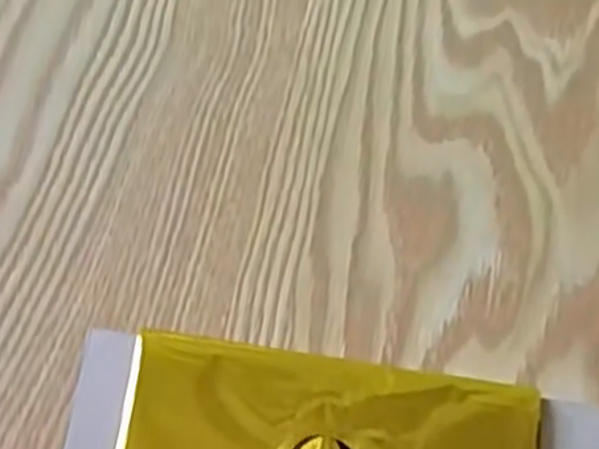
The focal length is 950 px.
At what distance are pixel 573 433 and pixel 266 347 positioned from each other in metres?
0.105

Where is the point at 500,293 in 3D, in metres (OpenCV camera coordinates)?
(0.071, 0.025, 0.355)

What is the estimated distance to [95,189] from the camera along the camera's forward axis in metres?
0.355

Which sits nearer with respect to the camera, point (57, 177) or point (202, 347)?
point (202, 347)

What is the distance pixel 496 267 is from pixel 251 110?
110mm

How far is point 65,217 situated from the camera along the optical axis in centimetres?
34.8

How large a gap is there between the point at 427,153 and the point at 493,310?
6.7 centimetres

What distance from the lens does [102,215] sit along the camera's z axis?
350mm

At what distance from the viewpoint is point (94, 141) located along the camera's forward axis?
1.196 ft

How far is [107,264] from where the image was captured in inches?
13.39

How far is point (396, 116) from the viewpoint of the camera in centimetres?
38.4

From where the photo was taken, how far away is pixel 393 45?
0.400m

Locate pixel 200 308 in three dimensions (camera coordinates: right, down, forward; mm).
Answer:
(-36, 30, 336)

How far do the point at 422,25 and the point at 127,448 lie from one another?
8.47 inches

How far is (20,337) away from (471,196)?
6.91 inches

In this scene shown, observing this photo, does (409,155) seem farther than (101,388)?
Yes

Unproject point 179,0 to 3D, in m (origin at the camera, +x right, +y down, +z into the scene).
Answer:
(-0.051, -0.095, 0.400)

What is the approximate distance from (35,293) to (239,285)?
7.4cm

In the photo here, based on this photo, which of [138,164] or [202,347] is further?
[138,164]

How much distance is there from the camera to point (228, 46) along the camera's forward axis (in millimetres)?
391

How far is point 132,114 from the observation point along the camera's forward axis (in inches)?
14.63
